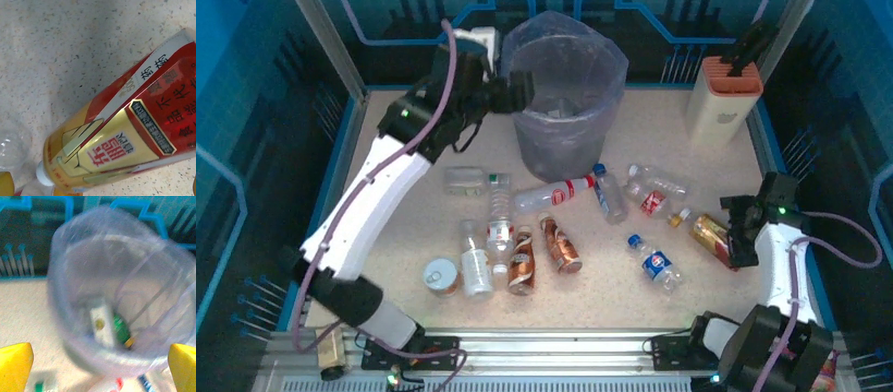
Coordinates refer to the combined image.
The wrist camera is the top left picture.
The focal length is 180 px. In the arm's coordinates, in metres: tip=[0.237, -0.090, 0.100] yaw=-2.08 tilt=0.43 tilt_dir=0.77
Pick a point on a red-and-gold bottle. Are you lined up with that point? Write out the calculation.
Red-and-gold bottle: pixel (145, 134)
Going straight down, the gripper lands at: (118, 157)
Error right in the image ≈ 0.017 m
Error up in the image ≈ 0.020 m
Image right, in the arm's axes = (cos(yaw), sin(yaw)) = (cos(-2.08), sin(-2.08)) = (-0.487, -0.873)
Image up, in the arm's axes = (-sin(yaw), cos(yaw)) = (0.873, -0.487)
Move = error right · image right + error up · image up = 0.017 · (-0.487, -0.873) + 0.020 · (0.873, -0.487) = (0.009, -0.025) m
Target = tip + move = (0.237, -0.090) + (0.009, -0.025) = (0.246, -0.115) m
Distance to move = √(0.009² + (-0.025)²) = 0.027 m
Lined up (within 0.02 m)? 0.027 ≥ 0.02, so no
